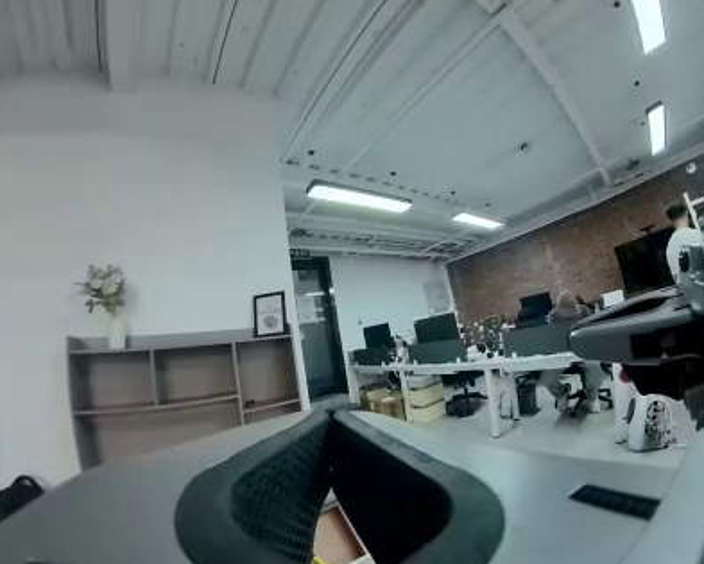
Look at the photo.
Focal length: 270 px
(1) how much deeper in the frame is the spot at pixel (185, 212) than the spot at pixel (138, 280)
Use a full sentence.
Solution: The spot at pixel (185, 212) is more remote from the camera than the spot at pixel (138, 280) by 0.6 feet.
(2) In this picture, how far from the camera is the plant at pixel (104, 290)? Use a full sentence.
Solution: In this image, the depth of the plant at pixel (104, 290) is roughly 2.5 feet.
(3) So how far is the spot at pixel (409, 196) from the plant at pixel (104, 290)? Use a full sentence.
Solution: The vector from the spot at pixel (409, 196) to the plant at pixel (104, 290) has a length of 11.2 feet.
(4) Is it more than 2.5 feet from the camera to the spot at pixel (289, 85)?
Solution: yes
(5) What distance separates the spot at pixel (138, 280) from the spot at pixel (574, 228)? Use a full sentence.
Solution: The spot at pixel (138, 280) and the spot at pixel (574, 228) are 20.0 feet apart.
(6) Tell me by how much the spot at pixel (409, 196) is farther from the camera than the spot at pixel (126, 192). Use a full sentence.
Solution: The spot at pixel (409, 196) is more remote from the camera than the spot at pixel (126, 192) by 8.2 feet.
